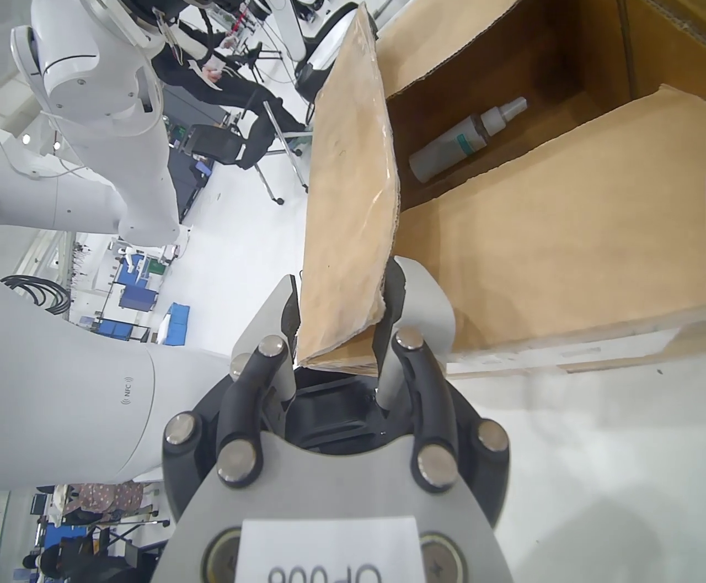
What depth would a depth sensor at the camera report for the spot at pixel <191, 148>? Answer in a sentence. The camera is 169.5 cm from the spot at pixel <191, 148>.
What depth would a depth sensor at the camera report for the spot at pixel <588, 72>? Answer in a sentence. The camera is 20.2 cm from the spot at pixel <588, 72>.
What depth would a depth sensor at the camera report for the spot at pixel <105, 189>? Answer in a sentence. The camera is 42.5 cm from the spot at pixel <105, 189>.
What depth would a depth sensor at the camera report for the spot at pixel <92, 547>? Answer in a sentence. The camera is 226.3 cm from the spot at pixel <92, 547>.
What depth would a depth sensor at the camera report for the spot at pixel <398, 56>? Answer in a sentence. The camera is 21.2 cm from the spot at pixel <398, 56>.
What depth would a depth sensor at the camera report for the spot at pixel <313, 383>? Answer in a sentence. The camera is 85.5 cm from the spot at pixel <313, 383>.
